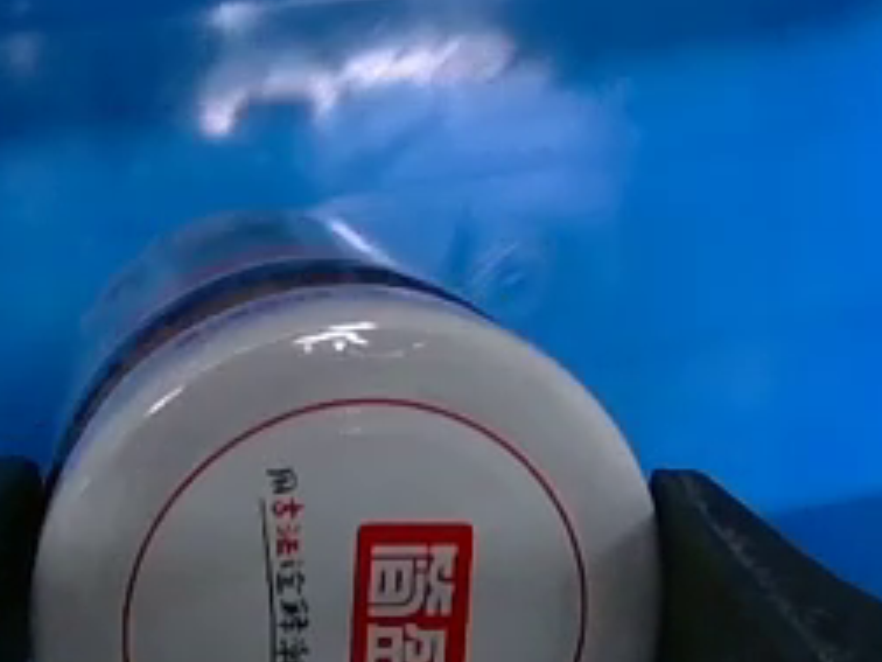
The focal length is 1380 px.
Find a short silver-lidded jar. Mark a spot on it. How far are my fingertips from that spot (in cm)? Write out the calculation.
Where the fingertips would meet: at (340, 497), depth ≈ 14.9 cm
Short silver-lidded jar: at (341, 646), depth ≈ 12.7 cm
Forward = object depth - fingertip depth = 12.7 - 14.9 = -2.2 cm
Right of the fingertips ≈ 0.1 cm
Down from the fingertips ≈ 1.1 cm
Straight-line distance = sqrt(forward^2 + right^2 + down^2) = sqrt((-2.2)^2 + 0.1^2 + 1.1^2) = 2.5 cm
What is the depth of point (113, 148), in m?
0.267
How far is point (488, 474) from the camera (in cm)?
12.7
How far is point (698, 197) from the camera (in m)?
0.290
